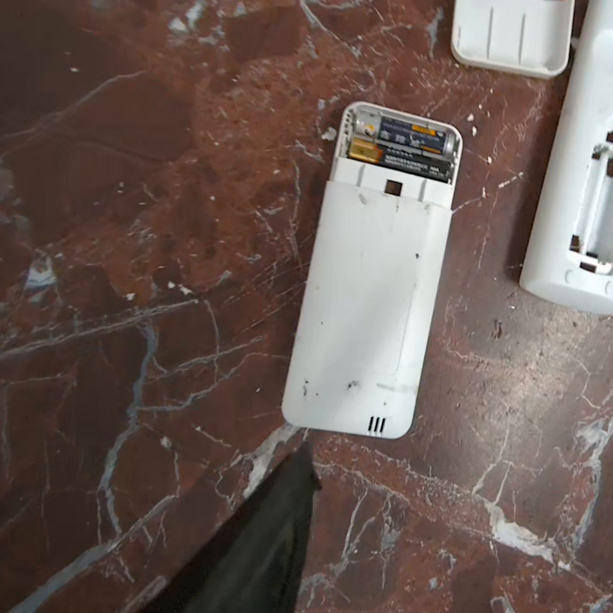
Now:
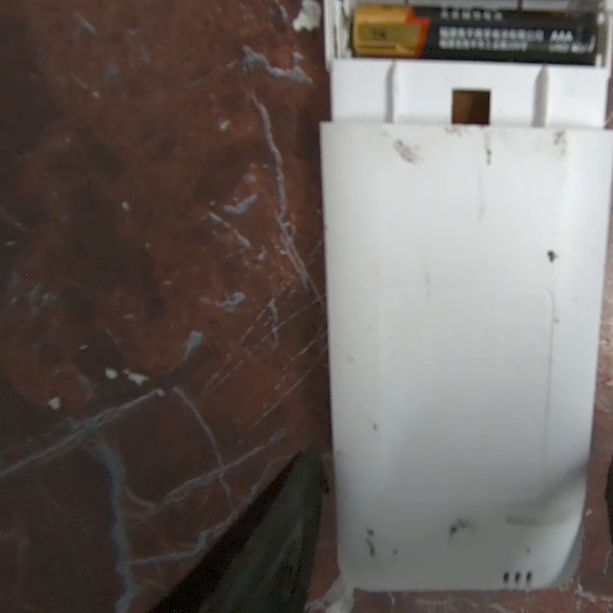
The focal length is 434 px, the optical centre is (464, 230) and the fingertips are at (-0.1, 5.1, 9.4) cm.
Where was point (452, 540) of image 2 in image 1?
[347, 392]
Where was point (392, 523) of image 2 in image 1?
[319, 377]
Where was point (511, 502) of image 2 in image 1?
[381, 374]
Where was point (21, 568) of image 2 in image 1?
[63, 402]
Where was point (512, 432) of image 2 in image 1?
[387, 338]
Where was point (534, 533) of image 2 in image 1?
[389, 395]
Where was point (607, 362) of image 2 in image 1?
[441, 328]
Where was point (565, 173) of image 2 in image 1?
[428, 222]
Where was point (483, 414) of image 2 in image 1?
[375, 326]
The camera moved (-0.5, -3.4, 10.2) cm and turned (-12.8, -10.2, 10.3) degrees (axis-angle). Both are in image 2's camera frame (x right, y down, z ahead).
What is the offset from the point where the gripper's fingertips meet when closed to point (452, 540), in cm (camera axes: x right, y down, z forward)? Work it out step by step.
Match in image 1: (347, 392)
Lens distortion: small
With the camera's turn undone = (347, 392) rotated by (12.8, 10.2, -10.3) degrees = (451, 296)
Shift in y = 296 − 540 = -244 px
Pixels from centre = 296 − 230 = 66 px
Depth = (focal length × move down − pixels from centre × move ahead) ÷ shift = (434 × (-3.4) − 66 × 10.2) ÷ (-244) = (-1475.6 − 673.2) ÷ (-244) = -2148.8 ÷ (-244) = 8.8 cm
Right of the camera ≈ -0.3 cm
Down from the camera ≈ 5.9 cm
From the fingertips = (right, down, depth) − fingertips = (-0.3, 5.9, 8.8) − (-0.1, 5.1, 9.4) = (-0.2, 0.8, -0.6) cm
Between the fingers? yes
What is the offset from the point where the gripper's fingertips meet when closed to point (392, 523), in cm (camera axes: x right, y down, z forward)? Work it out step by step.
Match in image 1: (319, 377)
Lens distortion: small
With the camera's turn undone = (319, 377) rotated by (12.8, 10.2, -10.3) degrees = (423, 286)
Shift in y = 286 − 523 = -237 px
Pixels from centre = 286 − 230 = 56 px
Depth = (focal length × move down − pixels from centre × move ahead) ÷ shift = (434 × (-3.4) − 56 × 10.2) ÷ (-237) = (-1475.6 − 571.2) ÷ (-237) = -2046.8 ÷ (-237) = 8.6 cm
Right of the camera ≈ -1.4 cm
Down from the camera ≈ 5.5 cm
From the fingertips = (right, down, depth) − fingertips = (-1.4, 5.5, 8.6) − (-0.1, 5.1, 9.4) = (-1.3, 0.4, -0.8) cm
Between the fingers? yes
